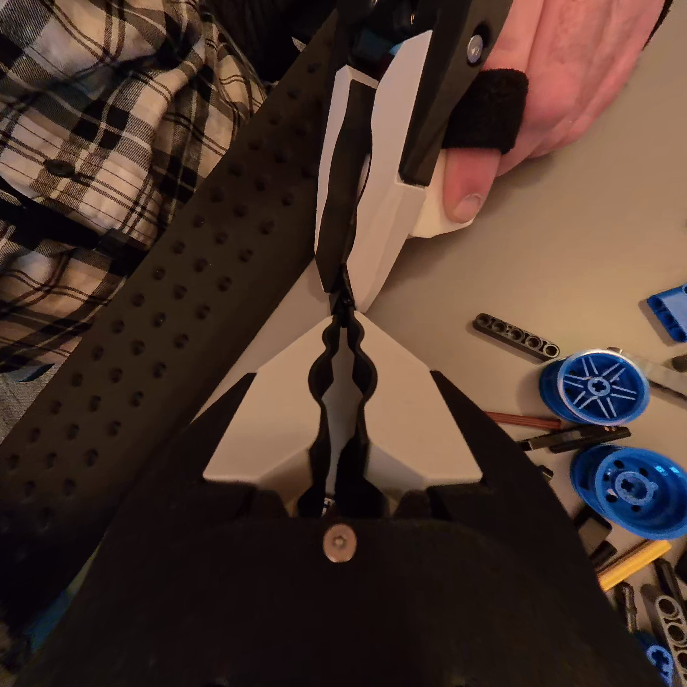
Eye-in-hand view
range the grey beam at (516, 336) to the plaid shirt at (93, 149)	25.2 centimeters
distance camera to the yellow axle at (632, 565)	11.3 centimeters
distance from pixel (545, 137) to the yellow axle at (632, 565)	17.8 centimeters
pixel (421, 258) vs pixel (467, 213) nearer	Pixel (467, 213)
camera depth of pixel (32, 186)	15.4 centimeters
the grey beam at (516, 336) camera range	14.3 centimeters
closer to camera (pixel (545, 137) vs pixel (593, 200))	Pixel (545, 137)
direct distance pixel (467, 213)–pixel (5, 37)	22.2 centimeters
